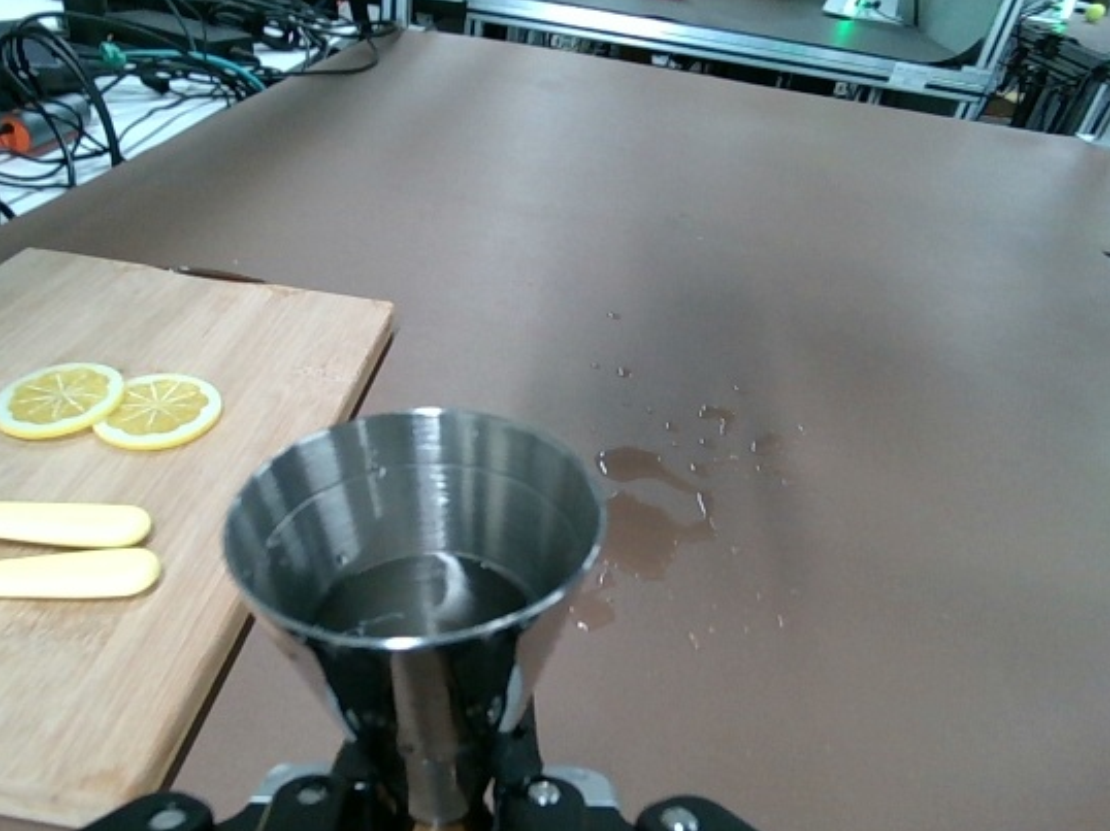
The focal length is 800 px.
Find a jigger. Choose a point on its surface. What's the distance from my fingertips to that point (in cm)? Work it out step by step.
Where the fingertips would meet: pixel (447, 733), depth ≈ 16.4 cm
Jigger: pixel (411, 551), depth ≈ 13.1 cm
Forward = object depth - fingertip depth = 13.1 - 16.4 = -3.3 cm
Right of the fingertips ≈ -0.4 cm
Down from the fingertips ≈ -4.3 cm
Total distance = sqrt(forward^2 + right^2 + down^2) = sqrt((-3.3)^2 + (-0.4)^2 + (-4.3)^2) = 5.4 cm
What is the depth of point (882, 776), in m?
0.290
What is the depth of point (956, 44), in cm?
199.3
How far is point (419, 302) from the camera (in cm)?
54.6
